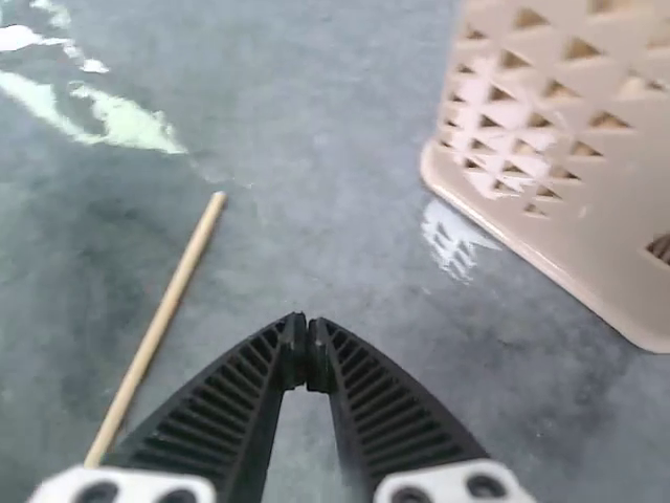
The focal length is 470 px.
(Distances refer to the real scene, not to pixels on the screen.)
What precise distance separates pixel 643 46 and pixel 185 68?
226 mm

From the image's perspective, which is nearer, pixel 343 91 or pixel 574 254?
pixel 574 254

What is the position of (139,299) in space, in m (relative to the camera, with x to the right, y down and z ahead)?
(-0.096, 0.022, 0.221)

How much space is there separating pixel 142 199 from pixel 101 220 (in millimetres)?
22

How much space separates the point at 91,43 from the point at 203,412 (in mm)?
260

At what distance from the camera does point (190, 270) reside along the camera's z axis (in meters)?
0.223

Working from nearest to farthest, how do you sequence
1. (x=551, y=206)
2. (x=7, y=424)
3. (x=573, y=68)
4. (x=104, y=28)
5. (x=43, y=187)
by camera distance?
(x=573, y=68) < (x=551, y=206) < (x=7, y=424) < (x=43, y=187) < (x=104, y=28)

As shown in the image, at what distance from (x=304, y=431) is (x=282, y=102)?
0.166 meters

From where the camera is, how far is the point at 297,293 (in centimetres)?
22.0

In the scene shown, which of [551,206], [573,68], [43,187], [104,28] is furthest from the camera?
[104,28]

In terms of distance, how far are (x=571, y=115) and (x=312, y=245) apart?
0.125 m

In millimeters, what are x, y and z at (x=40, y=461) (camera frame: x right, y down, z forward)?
(-130, 89, 200)

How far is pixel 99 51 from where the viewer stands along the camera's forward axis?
0.268 m

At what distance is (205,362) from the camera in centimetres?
21.1

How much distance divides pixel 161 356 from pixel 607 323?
19.9 cm

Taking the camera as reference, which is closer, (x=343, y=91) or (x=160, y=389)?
(x=160, y=389)

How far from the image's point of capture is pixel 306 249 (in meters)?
0.226

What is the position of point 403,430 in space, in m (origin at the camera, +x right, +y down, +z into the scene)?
(0.011, 0.033, 0.088)

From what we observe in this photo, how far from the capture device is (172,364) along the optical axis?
211 millimetres

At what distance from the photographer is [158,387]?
208 millimetres

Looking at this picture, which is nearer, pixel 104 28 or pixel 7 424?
pixel 7 424

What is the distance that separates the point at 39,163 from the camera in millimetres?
246

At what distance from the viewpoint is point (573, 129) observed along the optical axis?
14.3cm
